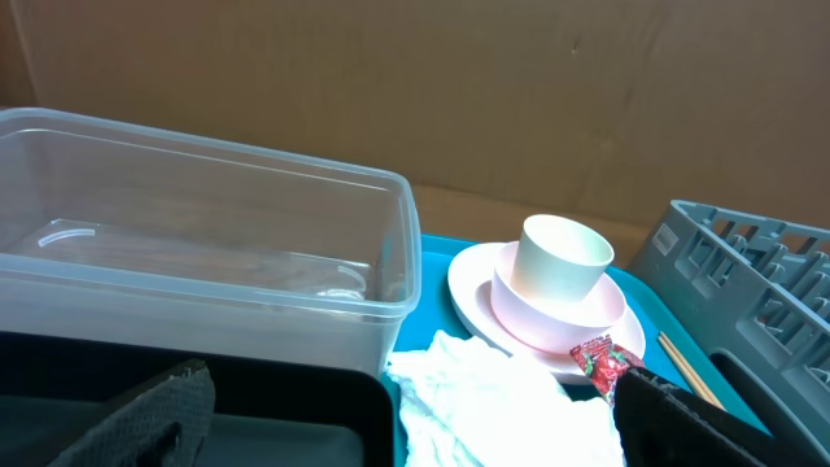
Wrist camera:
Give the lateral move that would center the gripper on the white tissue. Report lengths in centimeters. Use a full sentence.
The sideways correction needed to align the end effector with the white tissue is 4.5 cm right.
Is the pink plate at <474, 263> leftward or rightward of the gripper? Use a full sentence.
The pink plate at <474, 263> lies to the gripper's right.
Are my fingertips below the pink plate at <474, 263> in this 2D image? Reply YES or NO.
YES.
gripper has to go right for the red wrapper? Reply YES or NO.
YES
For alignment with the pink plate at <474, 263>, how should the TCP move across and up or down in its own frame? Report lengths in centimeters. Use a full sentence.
To line the gripper up with the pink plate at <474, 263> in its own frame, it should move 5.9 cm right and 15.0 cm down.
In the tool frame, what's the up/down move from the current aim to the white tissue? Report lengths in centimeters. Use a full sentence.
Measured in the wrist cam image, the white tissue's vertical distance from the end effector's aim line is 13.7 cm down.
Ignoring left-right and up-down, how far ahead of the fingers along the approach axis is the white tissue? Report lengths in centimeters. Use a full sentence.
The white tissue lies ahead of the gripper tips, along the gripper axis, by 11.0 cm.
